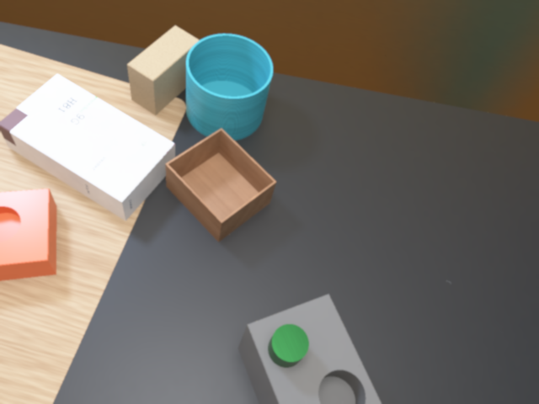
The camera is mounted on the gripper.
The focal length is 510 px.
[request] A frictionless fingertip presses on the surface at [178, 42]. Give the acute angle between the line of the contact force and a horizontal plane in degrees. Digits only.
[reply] 90
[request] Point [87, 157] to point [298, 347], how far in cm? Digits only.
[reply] 23.5
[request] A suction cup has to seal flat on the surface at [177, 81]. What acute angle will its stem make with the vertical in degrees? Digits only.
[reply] 90
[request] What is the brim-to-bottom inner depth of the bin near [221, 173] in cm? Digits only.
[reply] 3.6
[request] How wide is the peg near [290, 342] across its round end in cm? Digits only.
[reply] 2.4
